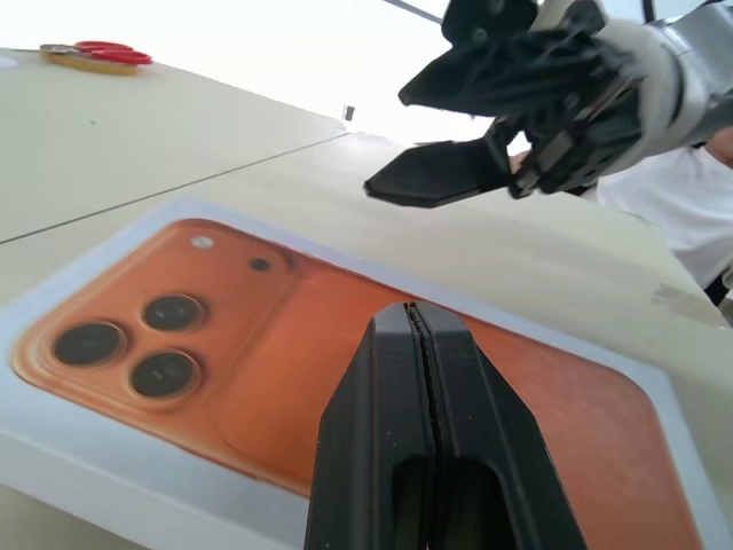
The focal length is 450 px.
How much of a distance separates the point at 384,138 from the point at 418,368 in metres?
0.633

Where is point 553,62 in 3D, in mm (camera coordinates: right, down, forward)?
(67, -78, 160)

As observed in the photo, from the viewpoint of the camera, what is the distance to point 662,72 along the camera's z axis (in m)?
0.183

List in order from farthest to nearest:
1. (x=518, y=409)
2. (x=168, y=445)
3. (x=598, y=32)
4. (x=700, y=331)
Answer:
1. (x=700, y=331)
2. (x=598, y=32)
3. (x=168, y=445)
4. (x=518, y=409)

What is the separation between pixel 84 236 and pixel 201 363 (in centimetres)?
12.9

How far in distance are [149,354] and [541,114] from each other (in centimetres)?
17.3

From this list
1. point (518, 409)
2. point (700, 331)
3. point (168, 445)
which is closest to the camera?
point (518, 409)

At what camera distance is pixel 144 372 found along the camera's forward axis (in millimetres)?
141

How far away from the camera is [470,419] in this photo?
2.43 inches

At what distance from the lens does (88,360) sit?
0.463 feet

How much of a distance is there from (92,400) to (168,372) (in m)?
0.022

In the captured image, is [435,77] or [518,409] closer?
[518,409]

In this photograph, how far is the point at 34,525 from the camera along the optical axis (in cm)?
10.9

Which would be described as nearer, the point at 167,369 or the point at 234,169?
the point at 167,369

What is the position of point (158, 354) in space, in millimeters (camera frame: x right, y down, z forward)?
(-69, 25, 149)

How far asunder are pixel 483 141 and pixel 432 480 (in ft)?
0.550

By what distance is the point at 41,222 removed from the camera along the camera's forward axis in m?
0.234

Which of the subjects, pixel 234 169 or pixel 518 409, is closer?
pixel 518 409

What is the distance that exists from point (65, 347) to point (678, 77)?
0.254 meters

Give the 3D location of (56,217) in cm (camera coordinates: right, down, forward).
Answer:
(-16.8, -3.4, 24.2)

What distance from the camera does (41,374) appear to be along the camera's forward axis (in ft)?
0.442

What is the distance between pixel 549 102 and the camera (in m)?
0.170

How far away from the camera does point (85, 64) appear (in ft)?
1.768
